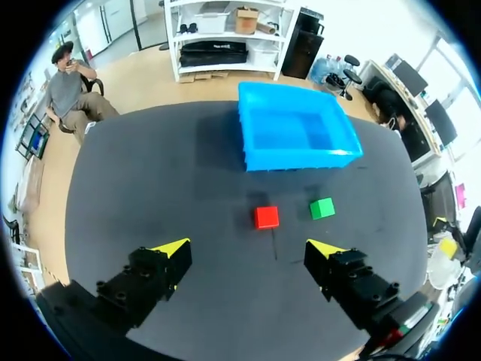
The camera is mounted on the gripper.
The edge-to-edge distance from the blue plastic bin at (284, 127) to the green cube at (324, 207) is 0.060 m.
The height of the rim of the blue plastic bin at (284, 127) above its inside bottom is 0.067 m.
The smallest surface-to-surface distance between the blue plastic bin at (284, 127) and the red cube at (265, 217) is 0.063 m.
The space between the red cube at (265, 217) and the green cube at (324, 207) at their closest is 0.070 m.
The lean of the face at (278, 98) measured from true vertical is 5°.
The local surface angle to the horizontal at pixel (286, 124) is 2°.
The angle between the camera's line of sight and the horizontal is 68°.
